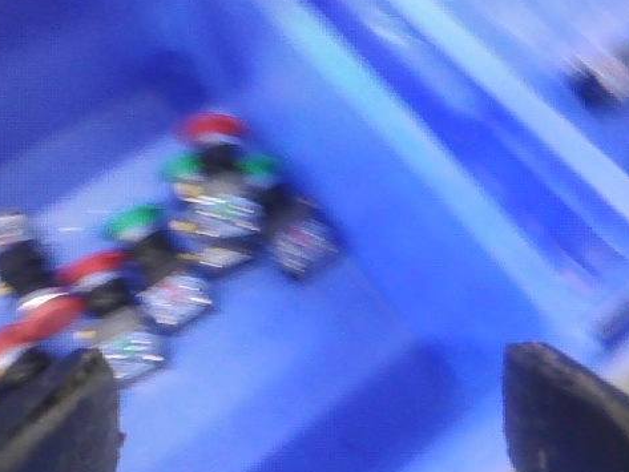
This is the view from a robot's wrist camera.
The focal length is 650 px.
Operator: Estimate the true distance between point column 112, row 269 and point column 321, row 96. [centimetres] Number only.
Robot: 17.1
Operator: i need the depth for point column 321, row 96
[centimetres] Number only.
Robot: 30.6
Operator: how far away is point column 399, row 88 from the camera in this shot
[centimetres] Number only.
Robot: 34.4
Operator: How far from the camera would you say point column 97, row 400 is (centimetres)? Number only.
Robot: 9.8
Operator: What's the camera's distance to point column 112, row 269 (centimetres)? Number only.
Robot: 38.7
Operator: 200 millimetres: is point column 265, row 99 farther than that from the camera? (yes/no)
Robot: yes
